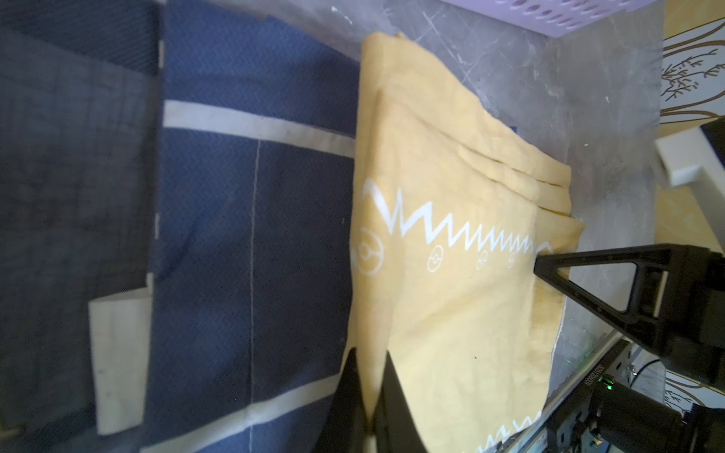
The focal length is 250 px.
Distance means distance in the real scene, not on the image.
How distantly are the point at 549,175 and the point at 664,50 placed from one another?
0.397 meters

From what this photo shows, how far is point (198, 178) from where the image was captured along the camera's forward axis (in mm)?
87

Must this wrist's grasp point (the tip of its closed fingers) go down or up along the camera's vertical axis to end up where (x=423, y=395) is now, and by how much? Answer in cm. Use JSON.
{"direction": "down", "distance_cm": 3.8}

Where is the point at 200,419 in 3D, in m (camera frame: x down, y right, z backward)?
(0.068, -0.059, -0.091)

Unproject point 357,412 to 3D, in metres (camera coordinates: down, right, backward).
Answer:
(0.046, -0.002, -0.065)

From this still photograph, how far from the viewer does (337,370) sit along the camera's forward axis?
121mm

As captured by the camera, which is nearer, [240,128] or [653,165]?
[240,128]

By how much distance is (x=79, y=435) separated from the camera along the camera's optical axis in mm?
78

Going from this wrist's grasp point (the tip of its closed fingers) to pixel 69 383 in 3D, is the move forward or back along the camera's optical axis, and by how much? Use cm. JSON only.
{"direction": "back", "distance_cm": 1.8}

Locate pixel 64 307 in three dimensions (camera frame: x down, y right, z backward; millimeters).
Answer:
(25, -92, -77)

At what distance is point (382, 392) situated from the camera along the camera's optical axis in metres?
0.071

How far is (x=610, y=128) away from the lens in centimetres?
29.8

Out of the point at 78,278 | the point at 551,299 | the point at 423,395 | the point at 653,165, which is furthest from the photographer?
the point at 653,165

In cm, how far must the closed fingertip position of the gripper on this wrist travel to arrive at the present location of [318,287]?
3.7

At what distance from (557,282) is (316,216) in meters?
0.198

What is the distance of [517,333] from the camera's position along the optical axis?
197 millimetres

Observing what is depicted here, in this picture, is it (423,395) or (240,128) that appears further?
(423,395)

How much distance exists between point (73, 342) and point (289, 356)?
6.8 cm

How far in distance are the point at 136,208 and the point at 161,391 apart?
0.190 feet

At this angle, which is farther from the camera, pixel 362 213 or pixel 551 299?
pixel 551 299

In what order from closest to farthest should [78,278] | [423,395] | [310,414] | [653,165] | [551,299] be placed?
1. [78,278]
2. [310,414]
3. [423,395]
4. [551,299]
5. [653,165]

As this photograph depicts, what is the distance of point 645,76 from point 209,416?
0.563 metres

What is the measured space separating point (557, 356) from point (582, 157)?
20.3 centimetres

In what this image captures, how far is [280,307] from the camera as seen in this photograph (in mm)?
108

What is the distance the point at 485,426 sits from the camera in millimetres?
176

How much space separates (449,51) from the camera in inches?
6.58

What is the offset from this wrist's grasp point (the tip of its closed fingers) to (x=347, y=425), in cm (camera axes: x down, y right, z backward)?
(-0.4, -0.4, 3.5)
